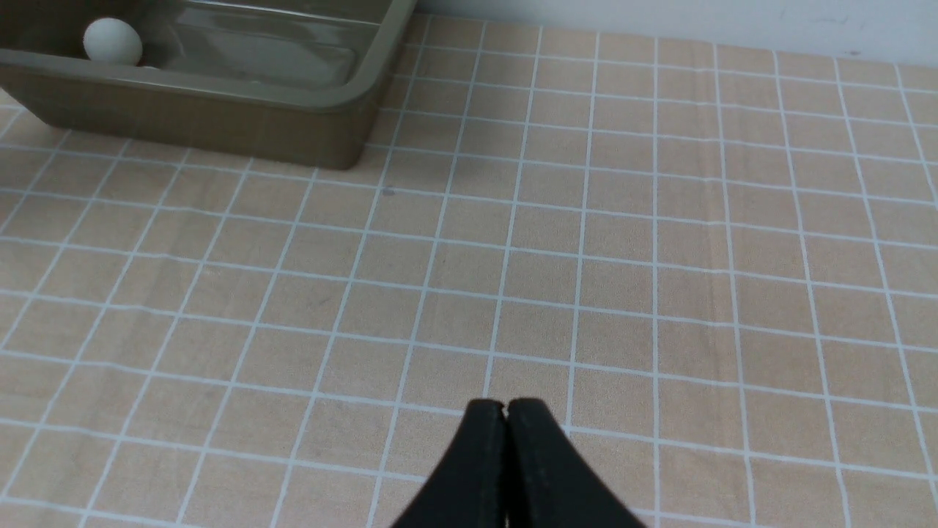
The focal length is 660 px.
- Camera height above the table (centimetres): 35.1
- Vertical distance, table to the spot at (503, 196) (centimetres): 0.0
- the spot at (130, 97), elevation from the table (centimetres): 6.0
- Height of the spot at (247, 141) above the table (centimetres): 2.4
